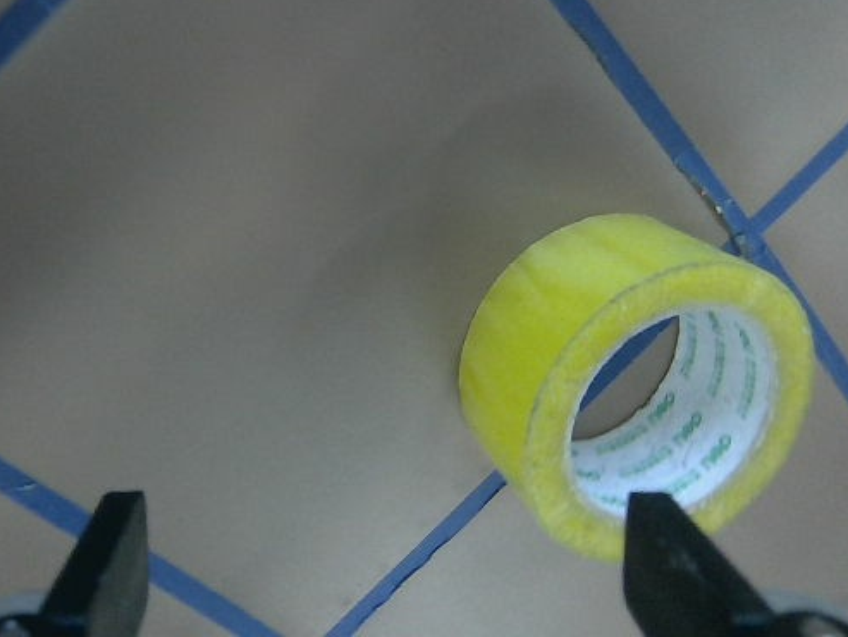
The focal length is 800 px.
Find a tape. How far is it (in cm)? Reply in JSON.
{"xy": [712, 434], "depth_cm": 28.7}
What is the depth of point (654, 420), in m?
0.31
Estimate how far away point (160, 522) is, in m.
0.28
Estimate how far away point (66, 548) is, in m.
0.27
